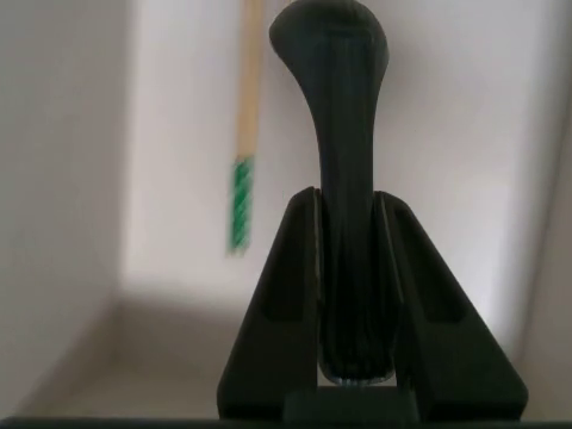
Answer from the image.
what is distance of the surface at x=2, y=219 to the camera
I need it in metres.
It's 0.224 m away.
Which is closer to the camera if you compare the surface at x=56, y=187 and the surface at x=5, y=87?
Should be the surface at x=5, y=87.
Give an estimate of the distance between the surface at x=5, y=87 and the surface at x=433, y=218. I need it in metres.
Just about 0.275 m.
